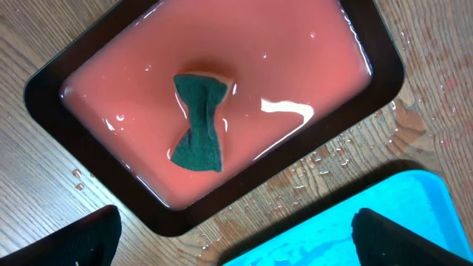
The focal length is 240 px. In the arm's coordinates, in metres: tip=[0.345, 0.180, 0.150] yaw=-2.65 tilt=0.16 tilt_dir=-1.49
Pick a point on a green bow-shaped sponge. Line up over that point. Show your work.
Green bow-shaped sponge: pixel (200, 122)
Spot straight below the gripper: (226, 121)
Error right in the image ≈ -0.024 m
Error up in the image ≈ 0.006 m
Image right, in the arm's axes = (cos(yaw), sin(yaw)) = (cos(-2.65), sin(-2.65)) = (-0.882, -0.472)
Image up, in the arm's axes = (-sin(yaw), cos(yaw)) = (0.472, -0.882)
Move = error right × image right + error up × image up = -0.024 × (-0.882, -0.472) + 0.006 × (0.472, -0.882) = (0.024, 0.006) m
New position = tip + move = (0.345, 0.180) + (0.024, 0.006) = (0.369, 0.186) m
Distance to move = √(0.024² + 0.006²) = 0.025 m
Lined up before moving (within 0.02 m)? 0.025 ≥ 0.02, so no
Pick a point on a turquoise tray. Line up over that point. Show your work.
Turquoise tray: pixel (392, 203)
Spot straight below the gripper: (226, 121)
Error right in the image ≈ 0.196 m
Error up in the image ≈ -0.103 m
Image right, in the arm's axes = (cos(yaw), sin(yaw)) = (cos(-2.65), sin(-2.65)) = (-0.882, -0.472)
Image up, in the arm's axes = (-sin(yaw), cos(yaw)) = (0.472, -0.882)
Move = error right × image right + error up × image up = 0.196 × (-0.882, -0.472) + (-0.103) × (0.472, -0.882) = (-0.221, -0.002) m
New position = tip + move = (0.345, 0.180) + (-0.221, -0.002) = (0.124, 0.178) m
Distance to move = √((-0.221)² + (-0.002)²) = 0.221 m
Lined up before moving (within 0.02 m)? 0.221 ≥ 0.02, so no
